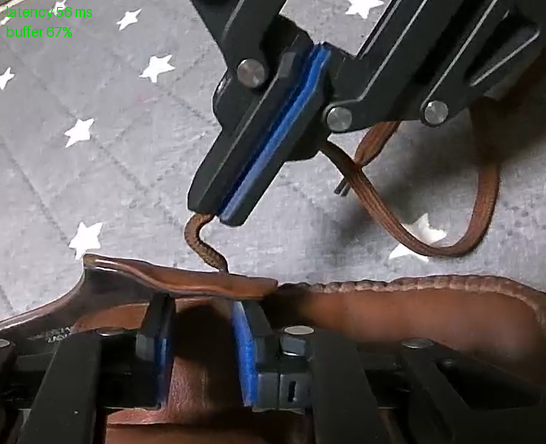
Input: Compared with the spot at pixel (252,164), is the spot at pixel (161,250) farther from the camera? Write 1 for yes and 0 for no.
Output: 1
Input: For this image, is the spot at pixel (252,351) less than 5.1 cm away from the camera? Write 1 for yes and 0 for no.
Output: 0
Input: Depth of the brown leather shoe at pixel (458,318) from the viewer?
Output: approx. 15.6 cm
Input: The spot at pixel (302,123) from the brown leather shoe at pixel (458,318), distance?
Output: approx. 7.5 cm
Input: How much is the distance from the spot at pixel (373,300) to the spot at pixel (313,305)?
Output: approx. 1.9 cm
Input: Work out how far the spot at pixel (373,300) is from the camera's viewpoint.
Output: approx. 16.5 cm
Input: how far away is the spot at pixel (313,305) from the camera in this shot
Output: approx. 16.9 cm
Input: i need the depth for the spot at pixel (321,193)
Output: approx. 24.6 cm
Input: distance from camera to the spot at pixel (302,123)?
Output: approx. 13.8 cm
